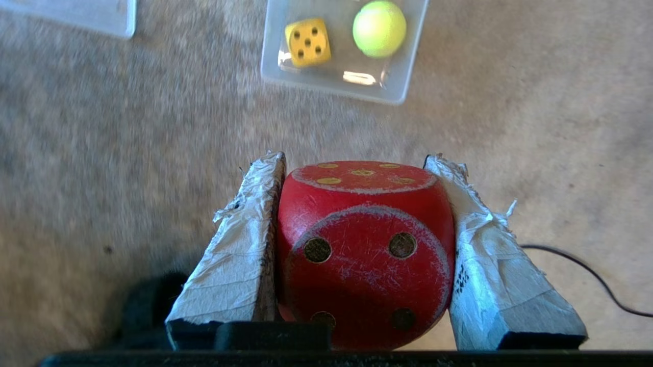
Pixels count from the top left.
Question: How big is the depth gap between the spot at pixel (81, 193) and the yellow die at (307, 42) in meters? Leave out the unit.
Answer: 0.121

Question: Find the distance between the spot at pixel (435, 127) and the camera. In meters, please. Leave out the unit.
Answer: 0.506

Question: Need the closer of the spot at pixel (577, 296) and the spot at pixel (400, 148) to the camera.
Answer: spot at pixel (400, 148)

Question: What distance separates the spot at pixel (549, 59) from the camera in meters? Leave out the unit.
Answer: 0.476

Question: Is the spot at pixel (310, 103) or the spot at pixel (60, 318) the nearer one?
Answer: spot at pixel (310, 103)

